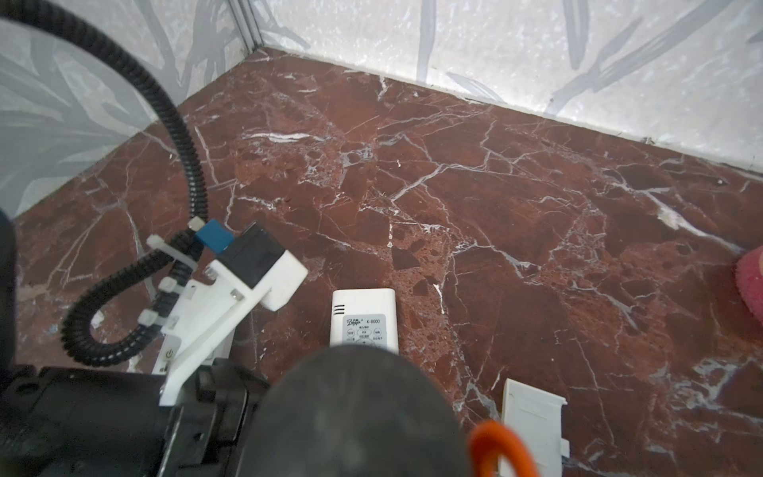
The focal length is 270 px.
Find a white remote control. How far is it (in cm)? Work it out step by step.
Location: (364, 315)
Endpoints: (331, 321), (396, 321)
Size in pixels = 396 - 331 = 65 px
Physical size ~ 5.4 cm
Distance from the camera = focal length * physical size / size in pixels = 270 * 5.4 / 65 = 22.4 cm
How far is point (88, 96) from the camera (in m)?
0.42
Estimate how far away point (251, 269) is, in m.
0.15
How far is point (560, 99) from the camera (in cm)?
37.0
